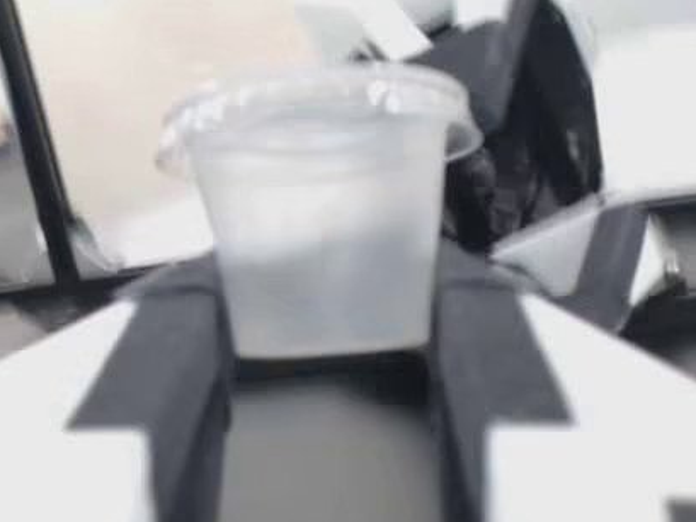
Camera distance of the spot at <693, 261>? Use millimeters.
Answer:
approx. 674 millimeters
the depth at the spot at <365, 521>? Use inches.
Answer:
approx. 18.3 inches
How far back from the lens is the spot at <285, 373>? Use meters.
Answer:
approx. 0.635 meters
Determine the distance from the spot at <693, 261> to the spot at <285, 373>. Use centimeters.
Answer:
approx. 26.1 centimeters
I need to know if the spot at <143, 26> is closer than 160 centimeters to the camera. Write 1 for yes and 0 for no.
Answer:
1
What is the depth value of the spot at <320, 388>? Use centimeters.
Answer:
approx. 60.5 centimeters
